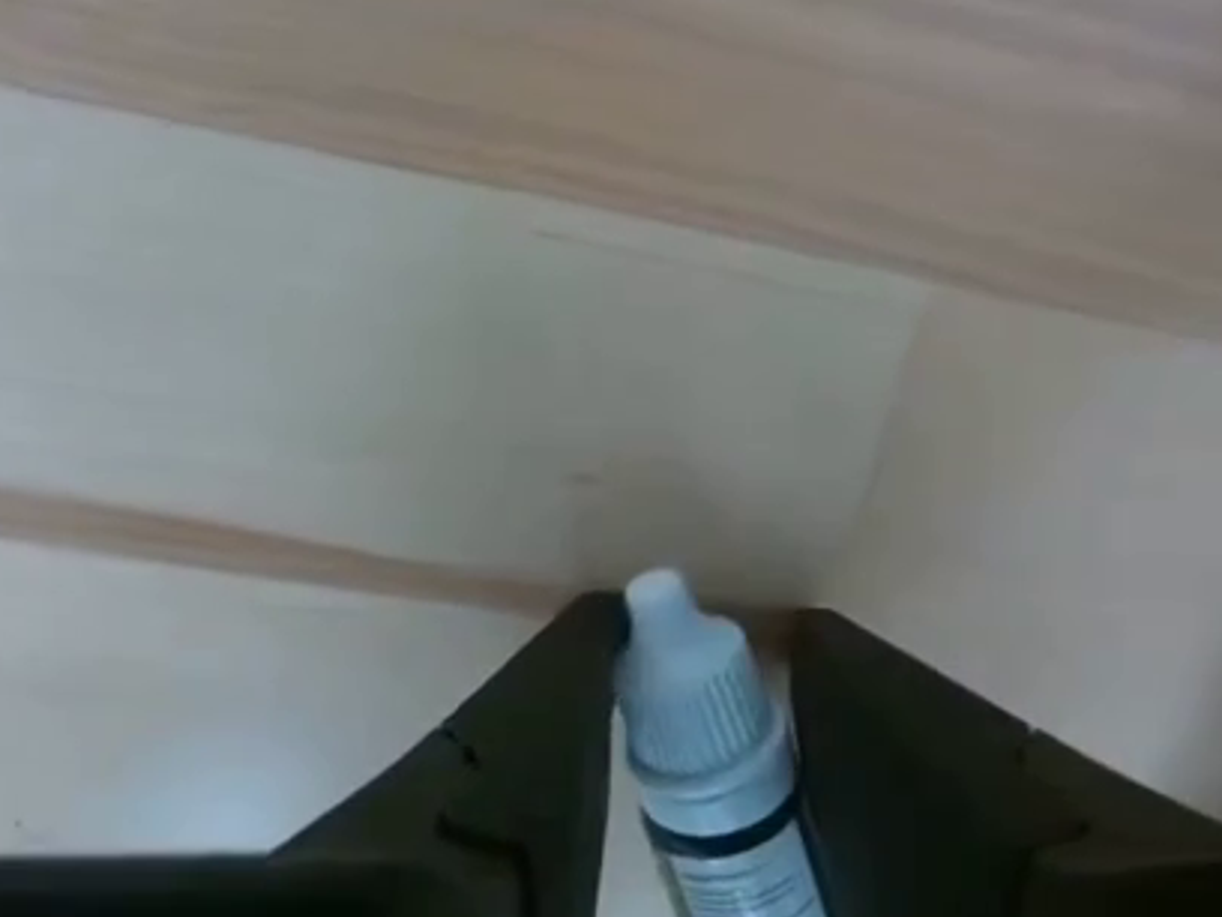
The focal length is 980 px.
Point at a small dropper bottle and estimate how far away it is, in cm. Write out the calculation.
Pixel: (711, 753)
Endpoints: (641, 799), (796, 764)
Span in pixels = √((796 − 641)² + (799 − 764)²) = 159 px
True span ≈ 1.6 cm
Depth = focal length × true span / span in pixels = 980 × 1.6 / 159 = 9.9 cm
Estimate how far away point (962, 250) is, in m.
0.09
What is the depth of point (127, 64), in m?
0.08
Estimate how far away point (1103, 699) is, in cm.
11.5
